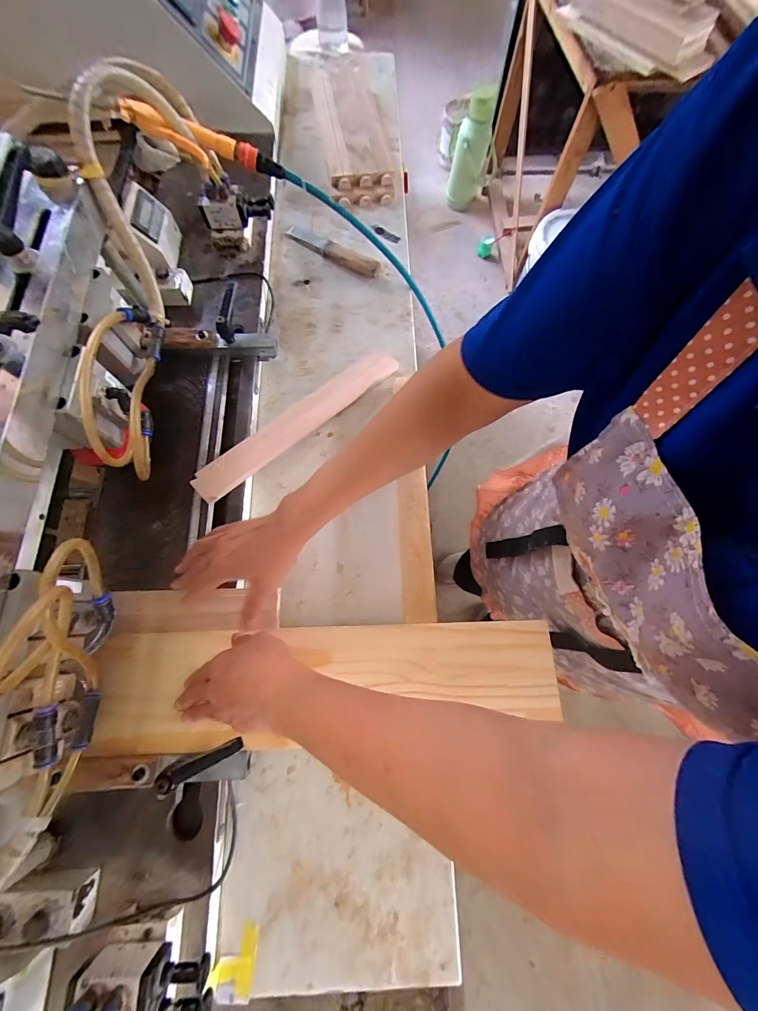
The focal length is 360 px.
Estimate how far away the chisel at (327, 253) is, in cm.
62.8
